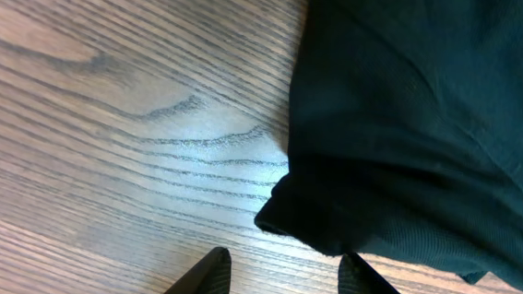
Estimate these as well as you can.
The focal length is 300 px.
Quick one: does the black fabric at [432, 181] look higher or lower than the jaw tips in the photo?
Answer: The black fabric at [432, 181] is higher in the photo.
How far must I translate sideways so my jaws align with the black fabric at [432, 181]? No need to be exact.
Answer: Roughly 7 cm right.
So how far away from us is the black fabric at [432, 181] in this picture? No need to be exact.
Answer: That's 14 cm.
